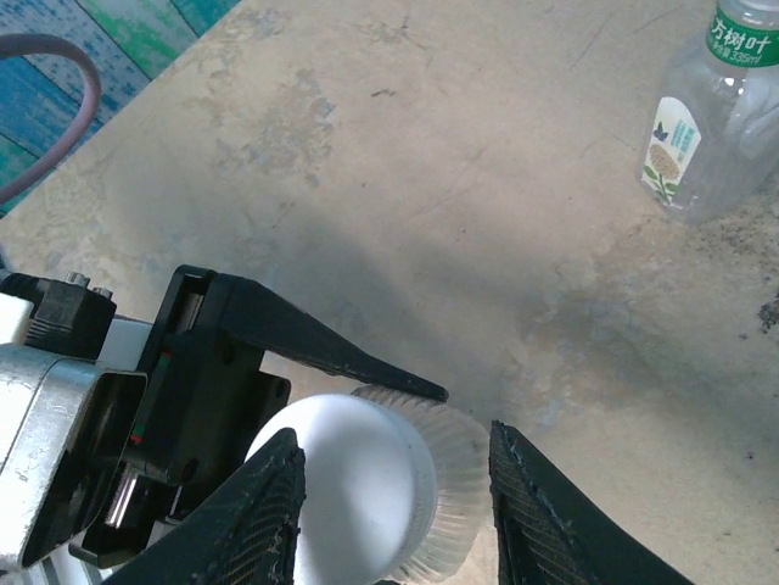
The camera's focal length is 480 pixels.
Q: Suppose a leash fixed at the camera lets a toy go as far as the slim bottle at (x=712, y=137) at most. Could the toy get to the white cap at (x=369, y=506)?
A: Yes
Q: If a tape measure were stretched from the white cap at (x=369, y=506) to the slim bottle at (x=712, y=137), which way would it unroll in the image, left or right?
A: Right
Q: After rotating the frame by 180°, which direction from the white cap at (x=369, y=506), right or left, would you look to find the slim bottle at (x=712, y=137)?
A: Left
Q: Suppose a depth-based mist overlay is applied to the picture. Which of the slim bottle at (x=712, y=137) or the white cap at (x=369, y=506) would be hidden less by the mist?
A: The white cap
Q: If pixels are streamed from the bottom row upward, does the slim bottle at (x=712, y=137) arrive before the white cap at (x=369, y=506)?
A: No
